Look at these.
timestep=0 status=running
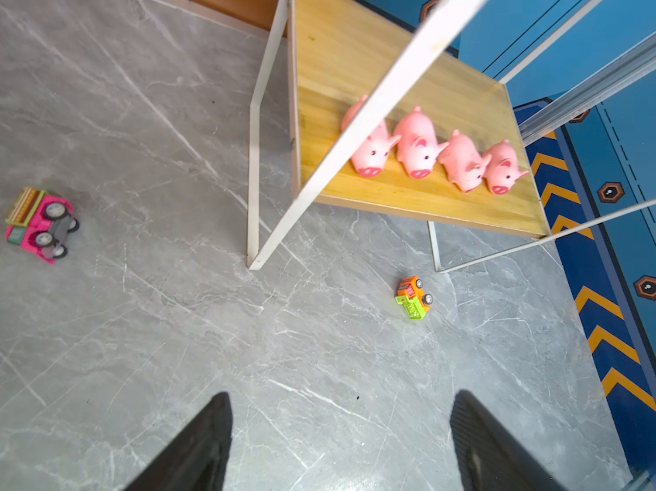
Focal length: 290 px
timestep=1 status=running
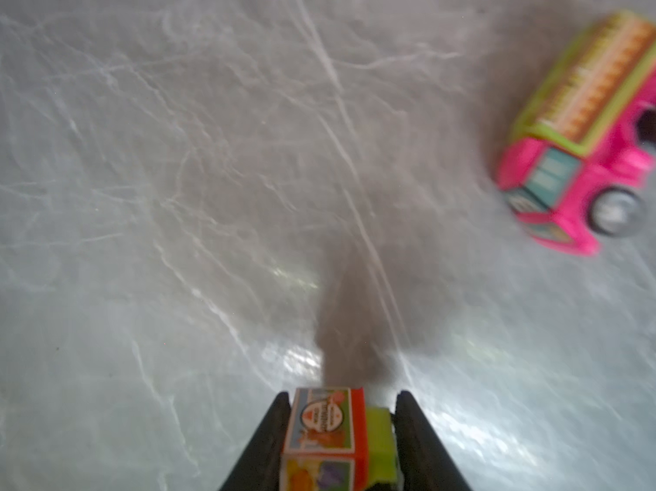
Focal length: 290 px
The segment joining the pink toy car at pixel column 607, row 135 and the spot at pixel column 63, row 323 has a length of 8.1 in.
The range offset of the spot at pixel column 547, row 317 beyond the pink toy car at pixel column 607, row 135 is 1.3 in.
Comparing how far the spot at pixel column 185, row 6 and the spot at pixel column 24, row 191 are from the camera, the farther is the spot at pixel column 24, row 191.
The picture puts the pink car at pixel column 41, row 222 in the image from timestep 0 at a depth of 9.3 in.
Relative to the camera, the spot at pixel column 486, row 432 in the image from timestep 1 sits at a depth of 4.4 in.
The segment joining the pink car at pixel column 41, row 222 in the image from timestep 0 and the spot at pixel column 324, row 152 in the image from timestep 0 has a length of 8.7 in.
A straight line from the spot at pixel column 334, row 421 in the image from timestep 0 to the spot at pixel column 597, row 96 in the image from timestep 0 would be 32.6 in long.
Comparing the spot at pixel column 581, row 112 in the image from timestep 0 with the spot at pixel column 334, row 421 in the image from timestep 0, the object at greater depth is the spot at pixel column 581, row 112 in the image from timestep 0.
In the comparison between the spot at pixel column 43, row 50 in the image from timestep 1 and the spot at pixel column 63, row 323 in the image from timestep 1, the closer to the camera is the spot at pixel column 43, row 50 in the image from timestep 1.
